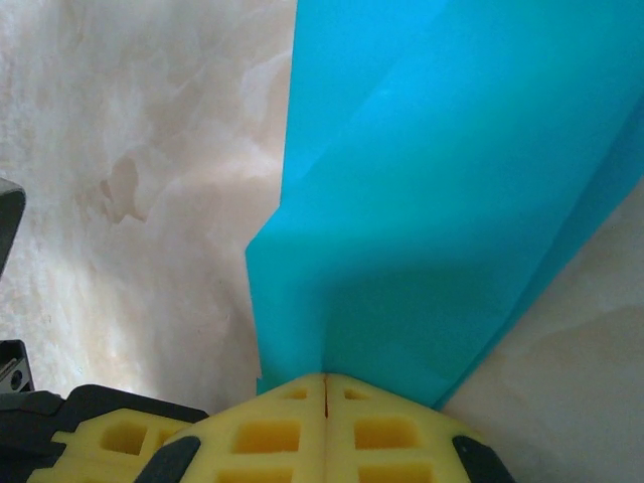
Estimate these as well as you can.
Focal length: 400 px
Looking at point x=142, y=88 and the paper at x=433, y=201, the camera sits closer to the paper at x=433, y=201.
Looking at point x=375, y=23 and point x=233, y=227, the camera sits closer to point x=375, y=23.
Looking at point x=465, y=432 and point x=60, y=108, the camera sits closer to point x=465, y=432.
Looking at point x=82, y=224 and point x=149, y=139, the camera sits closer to point x=149, y=139.
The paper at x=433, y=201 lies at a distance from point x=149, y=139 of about 12 centimetres.
